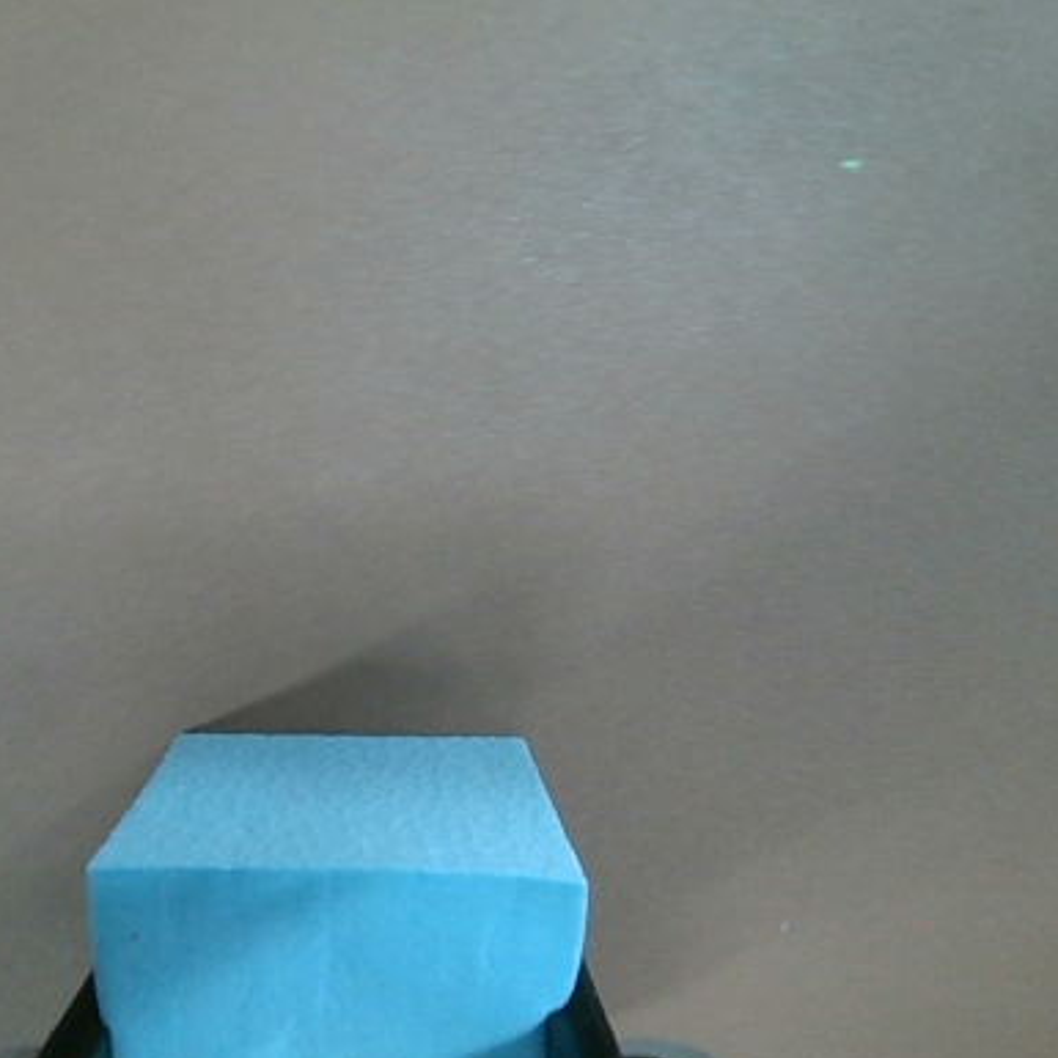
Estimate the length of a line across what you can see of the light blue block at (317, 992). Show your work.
Physical span ≈ 5.7 cm
Opposite edges: (100, 992), (567, 992)
Apparent span = 567 - 100 = 467 px
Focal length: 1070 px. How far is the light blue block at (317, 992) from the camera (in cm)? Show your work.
Depth = focal length * physical span / apparent span = 1070 * 5.7 / 467 = 13.1 cm
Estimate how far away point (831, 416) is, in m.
0.18
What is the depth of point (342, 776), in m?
0.16
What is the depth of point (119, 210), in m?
0.17
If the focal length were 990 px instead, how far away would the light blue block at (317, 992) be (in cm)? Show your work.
Depth = focal length * physical span / apparent span = 990 * 5.7 / 467 = 12.1 cm
